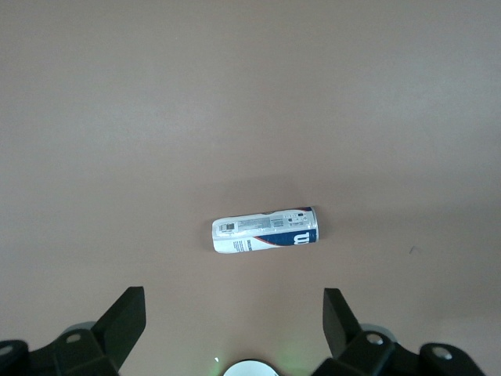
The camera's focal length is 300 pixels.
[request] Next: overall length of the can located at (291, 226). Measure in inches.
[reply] About 8.2 inches, I think.
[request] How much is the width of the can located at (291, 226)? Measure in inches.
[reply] Looks like 2.7 inches.
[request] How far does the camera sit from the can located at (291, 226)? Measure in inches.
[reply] I'd estimate 23.3 inches.
